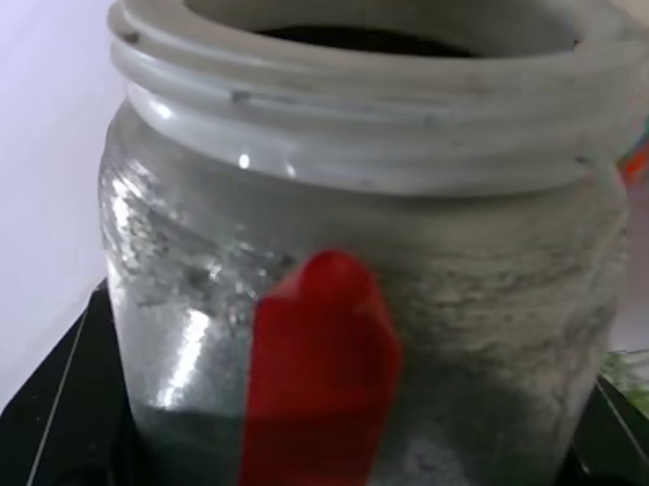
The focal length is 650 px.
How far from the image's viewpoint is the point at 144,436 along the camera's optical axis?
63mm

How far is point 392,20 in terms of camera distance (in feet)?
0.23

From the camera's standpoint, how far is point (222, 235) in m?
0.06

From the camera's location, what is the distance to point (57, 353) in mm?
69

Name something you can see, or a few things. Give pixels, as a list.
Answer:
- red strip (318, 436)

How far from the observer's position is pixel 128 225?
5.9 cm

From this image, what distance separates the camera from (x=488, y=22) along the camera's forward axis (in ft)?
0.22

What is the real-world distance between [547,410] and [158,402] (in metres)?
0.04

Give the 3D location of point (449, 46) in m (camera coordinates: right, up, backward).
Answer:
(0.013, 0.022, -0.071)

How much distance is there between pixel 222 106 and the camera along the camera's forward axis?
0.05 meters

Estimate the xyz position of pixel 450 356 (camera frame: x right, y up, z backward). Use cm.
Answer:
(1.1, -1.0, -5.7)

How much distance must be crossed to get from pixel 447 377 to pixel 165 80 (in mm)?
36

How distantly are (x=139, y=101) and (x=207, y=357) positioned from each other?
2.4 cm

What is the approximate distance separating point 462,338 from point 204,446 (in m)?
0.03

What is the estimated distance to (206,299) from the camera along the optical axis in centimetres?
5.5
